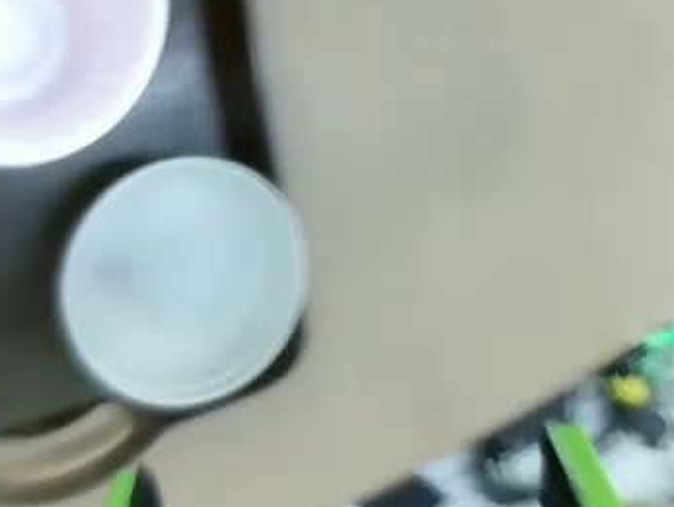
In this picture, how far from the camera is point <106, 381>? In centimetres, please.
It's roughly 32.7 centimetres from the lens.

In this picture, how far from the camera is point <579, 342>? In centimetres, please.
It's roughly 57.5 centimetres from the lens.

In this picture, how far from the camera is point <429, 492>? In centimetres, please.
It's roughly 75.2 centimetres from the lens.

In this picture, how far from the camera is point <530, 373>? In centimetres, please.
It's roughly 55.2 centimetres from the lens.

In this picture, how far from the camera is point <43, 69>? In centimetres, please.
It's roughly 29.9 centimetres from the lens.

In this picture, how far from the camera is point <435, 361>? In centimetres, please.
It's roughly 49.7 centimetres from the lens.

